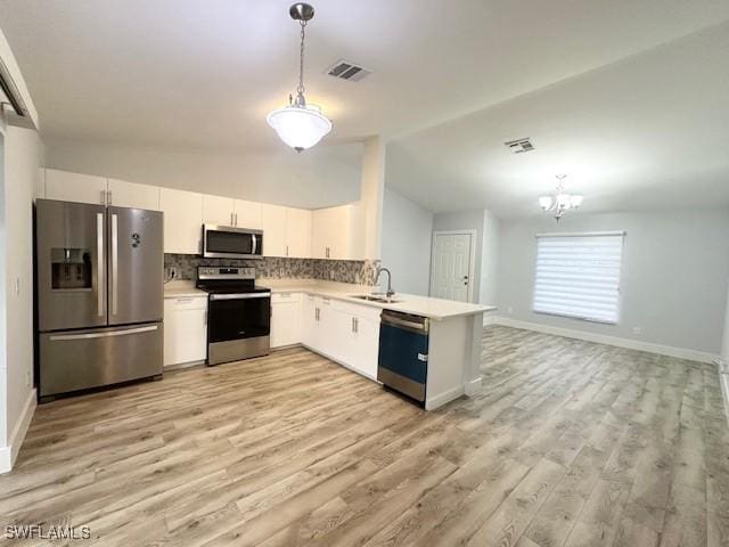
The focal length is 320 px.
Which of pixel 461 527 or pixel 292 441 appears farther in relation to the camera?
pixel 292 441

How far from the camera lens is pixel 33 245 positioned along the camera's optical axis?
2602 millimetres

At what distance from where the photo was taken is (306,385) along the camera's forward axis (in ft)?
10.9

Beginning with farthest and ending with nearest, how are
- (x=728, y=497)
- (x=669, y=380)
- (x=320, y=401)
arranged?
(x=669, y=380)
(x=320, y=401)
(x=728, y=497)

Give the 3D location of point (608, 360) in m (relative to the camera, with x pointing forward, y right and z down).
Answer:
(4.70, 3.58, 1.28)

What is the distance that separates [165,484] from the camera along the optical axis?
6.09 feet

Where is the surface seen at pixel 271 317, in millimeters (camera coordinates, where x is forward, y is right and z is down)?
(4297, -1242, 587)

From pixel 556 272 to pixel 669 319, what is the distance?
5.81 feet

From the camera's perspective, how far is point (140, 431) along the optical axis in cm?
238

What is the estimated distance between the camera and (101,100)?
255 centimetres

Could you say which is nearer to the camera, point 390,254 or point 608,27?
point 608,27

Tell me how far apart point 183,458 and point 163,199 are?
2763 mm

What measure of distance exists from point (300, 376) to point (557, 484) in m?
2.48

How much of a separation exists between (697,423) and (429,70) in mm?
3833

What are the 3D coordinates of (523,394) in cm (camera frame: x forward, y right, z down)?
(335, 166, 127)

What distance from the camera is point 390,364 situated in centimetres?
326

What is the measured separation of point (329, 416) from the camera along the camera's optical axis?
2.73 m

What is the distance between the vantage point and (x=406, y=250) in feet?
22.9

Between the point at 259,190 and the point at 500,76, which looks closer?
the point at 500,76

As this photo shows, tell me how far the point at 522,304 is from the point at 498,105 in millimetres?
4653

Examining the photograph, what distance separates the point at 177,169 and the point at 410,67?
3.25m

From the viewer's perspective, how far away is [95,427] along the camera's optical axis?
2400 millimetres

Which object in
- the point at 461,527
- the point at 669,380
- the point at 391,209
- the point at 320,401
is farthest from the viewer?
the point at 391,209
